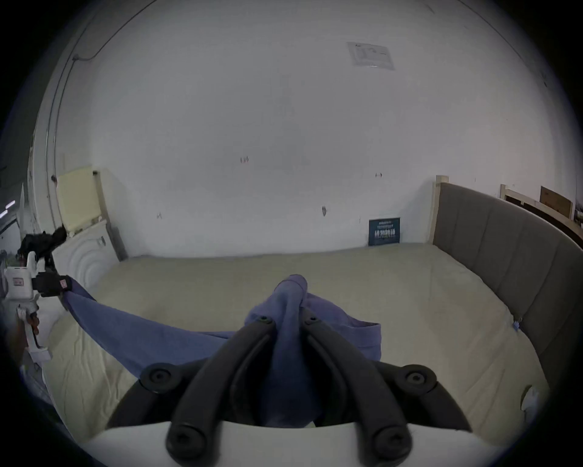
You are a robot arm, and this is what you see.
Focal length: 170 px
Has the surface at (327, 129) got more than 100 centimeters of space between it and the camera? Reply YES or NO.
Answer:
NO
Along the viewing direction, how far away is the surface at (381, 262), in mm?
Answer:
From where the picture was taken, the surface at (381, 262) is about 640 millimeters away.
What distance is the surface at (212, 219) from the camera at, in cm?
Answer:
Relative to the camera, the surface at (212, 219) sits at a depth of 85.6 centimeters.
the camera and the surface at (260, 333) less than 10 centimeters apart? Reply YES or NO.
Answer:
YES
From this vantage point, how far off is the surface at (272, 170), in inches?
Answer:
From where the picture was taken, the surface at (272, 170) is about 29.5 inches away.
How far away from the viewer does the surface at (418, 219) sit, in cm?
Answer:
In this image, the depth of the surface at (418, 219) is roughly 76.7 centimeters.
